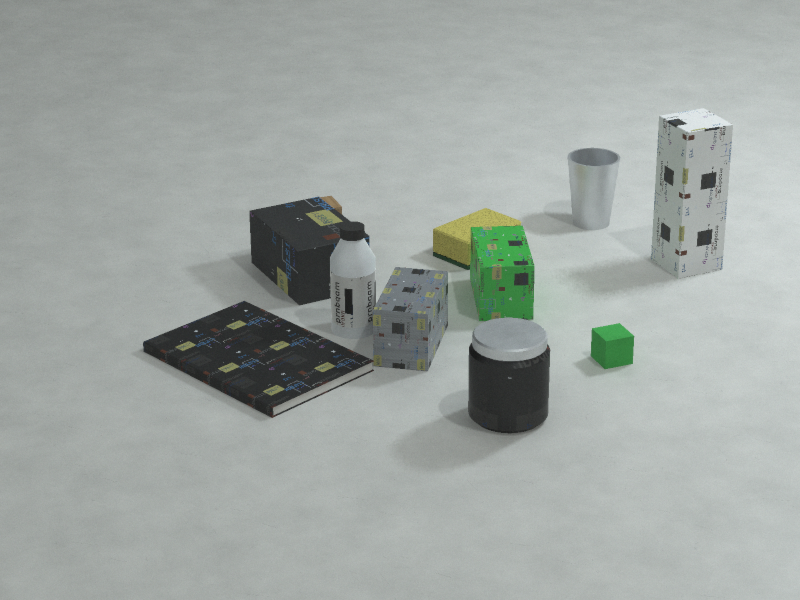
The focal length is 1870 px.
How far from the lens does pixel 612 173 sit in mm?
2526

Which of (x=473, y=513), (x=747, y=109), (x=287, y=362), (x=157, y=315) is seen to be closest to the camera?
(x=473, y=513)

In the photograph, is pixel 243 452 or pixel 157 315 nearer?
pixel 243 452

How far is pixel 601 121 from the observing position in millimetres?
2950

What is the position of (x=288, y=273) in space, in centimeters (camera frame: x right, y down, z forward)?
(-14.1, -3.3, 236.1)

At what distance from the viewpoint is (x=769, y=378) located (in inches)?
85.39

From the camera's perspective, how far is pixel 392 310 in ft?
7.11

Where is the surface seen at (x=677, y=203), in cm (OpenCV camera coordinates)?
(35.4, -12.3, 238.4)

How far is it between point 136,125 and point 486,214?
2.315ft

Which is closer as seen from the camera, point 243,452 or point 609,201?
point 243,452

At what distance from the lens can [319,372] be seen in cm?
216.1

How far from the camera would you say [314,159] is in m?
2.81

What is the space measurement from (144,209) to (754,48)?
1.21 m

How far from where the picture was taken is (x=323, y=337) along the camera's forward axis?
224.2 cm

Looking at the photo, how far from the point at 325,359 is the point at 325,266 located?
0.19 meters

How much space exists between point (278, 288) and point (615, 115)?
0.81 m

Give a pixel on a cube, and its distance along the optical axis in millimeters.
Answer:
(612,346), 2182 millimeters

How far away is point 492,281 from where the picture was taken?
2286 millimetres

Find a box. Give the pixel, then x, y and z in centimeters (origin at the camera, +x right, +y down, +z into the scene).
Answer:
(297, 246), at (-12.8, -6.7, 233.2)
